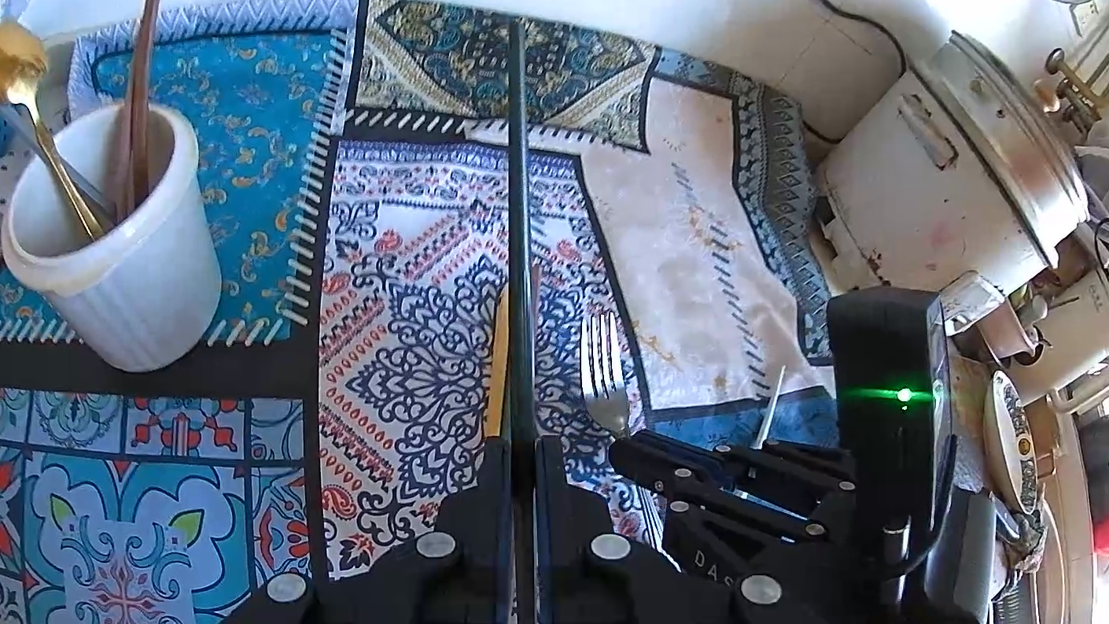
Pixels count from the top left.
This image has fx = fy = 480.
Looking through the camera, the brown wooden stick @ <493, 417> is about 22.4 cm away.
